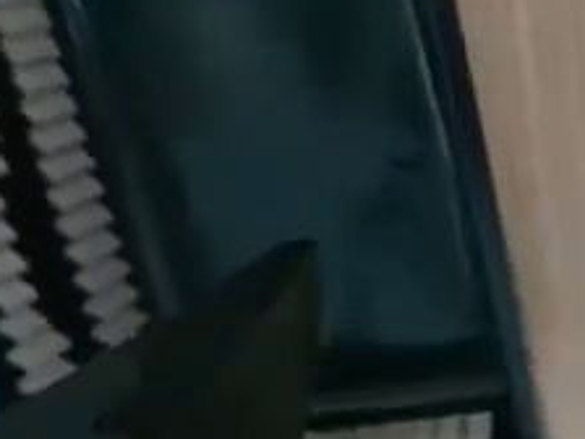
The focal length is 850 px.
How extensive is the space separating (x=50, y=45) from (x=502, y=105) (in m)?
0.108

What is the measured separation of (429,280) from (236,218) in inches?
2.03

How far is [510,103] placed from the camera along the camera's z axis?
19.0 centimetres

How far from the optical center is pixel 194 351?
2.99 inches

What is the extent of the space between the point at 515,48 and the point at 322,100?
0.157 ft

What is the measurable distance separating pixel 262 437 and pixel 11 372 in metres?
0.126

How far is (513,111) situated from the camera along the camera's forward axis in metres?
0.190

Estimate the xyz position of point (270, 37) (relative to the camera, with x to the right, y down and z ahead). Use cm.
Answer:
(-0.5, -4.3, 20.1)

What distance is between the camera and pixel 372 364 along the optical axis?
0.225m

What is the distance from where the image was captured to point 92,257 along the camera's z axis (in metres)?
0.215

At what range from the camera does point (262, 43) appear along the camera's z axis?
0.663ft

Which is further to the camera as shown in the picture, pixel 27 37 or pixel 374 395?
pixel 374 395

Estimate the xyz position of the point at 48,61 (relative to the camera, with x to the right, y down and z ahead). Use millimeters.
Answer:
(-57, -38, 208)

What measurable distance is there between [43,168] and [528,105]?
11.1cm

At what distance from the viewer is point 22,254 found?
0.197 m

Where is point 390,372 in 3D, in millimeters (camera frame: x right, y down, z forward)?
(26, 39, 224)

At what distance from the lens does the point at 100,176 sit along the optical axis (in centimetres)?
21.9

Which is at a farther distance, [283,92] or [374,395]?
[374,395]

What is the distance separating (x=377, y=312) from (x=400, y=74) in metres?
0.062

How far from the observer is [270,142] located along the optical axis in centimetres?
21.1
